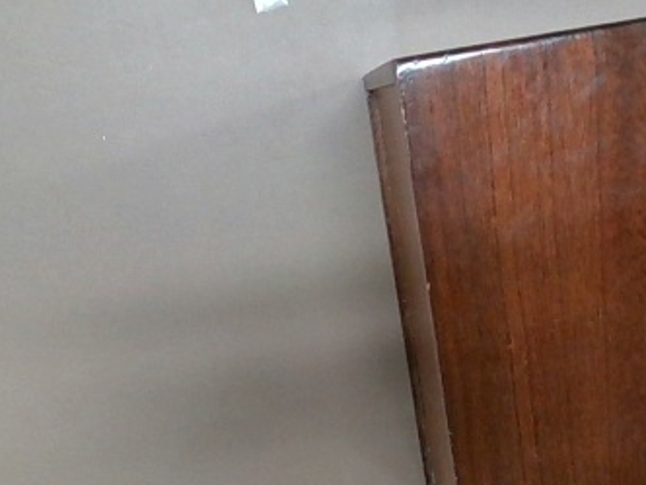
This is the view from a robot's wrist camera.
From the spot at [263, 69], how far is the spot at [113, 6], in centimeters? around 11.9cm
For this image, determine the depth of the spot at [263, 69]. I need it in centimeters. around 55.9cm
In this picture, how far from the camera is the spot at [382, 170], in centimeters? around 56.3cm
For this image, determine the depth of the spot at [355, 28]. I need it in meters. around 0.557m
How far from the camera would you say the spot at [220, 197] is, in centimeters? around 57.5cm
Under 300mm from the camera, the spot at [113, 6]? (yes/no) no
